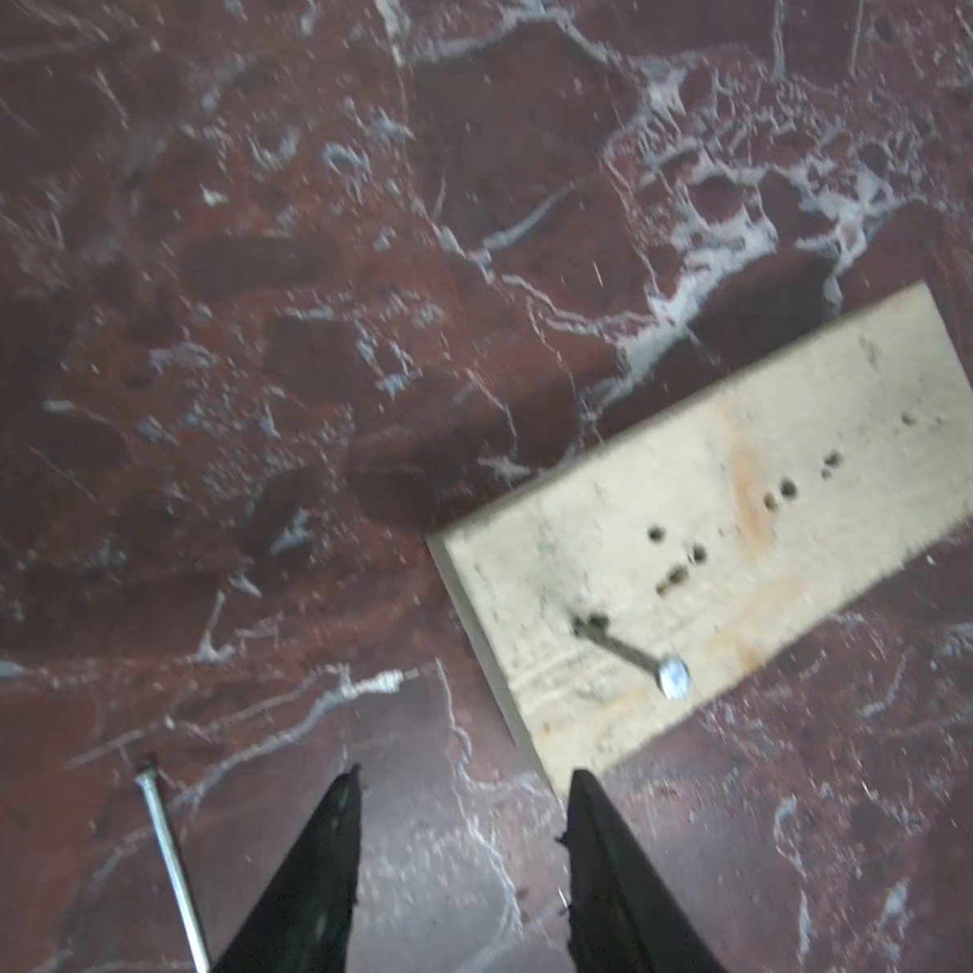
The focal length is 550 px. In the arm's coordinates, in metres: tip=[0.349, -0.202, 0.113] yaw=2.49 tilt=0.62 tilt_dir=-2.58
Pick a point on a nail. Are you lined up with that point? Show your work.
Nail: at (628, 653)
Going straight down, the gripper lands at: (395, 671)
Gap right in the picture ≈ 0.049 m
Gap up in the picture ≈ 0.016 m
Picture right, in the arm's axes = (cos(yaw), sin(yaw)) = (cos(2.49), sin(2.49)) = (-0.795, 0.606)
Picture up, in the arm's axes = (-sin(yaw), cos(yaw)) = (-0.606, -0.795)
Move = gap right * picture right + gap up * picture up = 0.049 * (-0.795, 0.606) + 0.016 * (-0.606, -0.795) = (-0.049, 0.017) m
Goal = tip + move = (0.349, -0.202) + (-0.049, 0.017) = (0.300, -0.185) m
Length of the move = sqrt((-0.049)^2 + 0.017^2) = 0.052 m
Lined up (within 0.02 m)? 0.052 >= 0.02, so no
